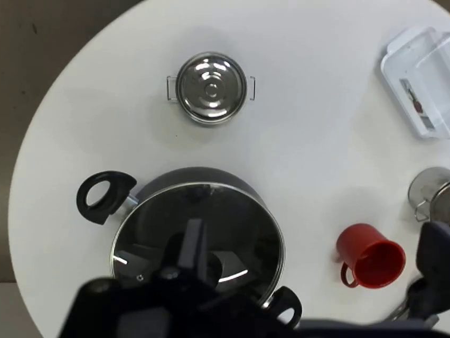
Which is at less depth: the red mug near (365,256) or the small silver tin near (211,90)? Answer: The small silver tin.
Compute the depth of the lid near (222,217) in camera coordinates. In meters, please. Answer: 0.609 m.
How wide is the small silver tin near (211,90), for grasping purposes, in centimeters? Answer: 9.9 cm.
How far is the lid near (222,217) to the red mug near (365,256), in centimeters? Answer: 25.9 cm.
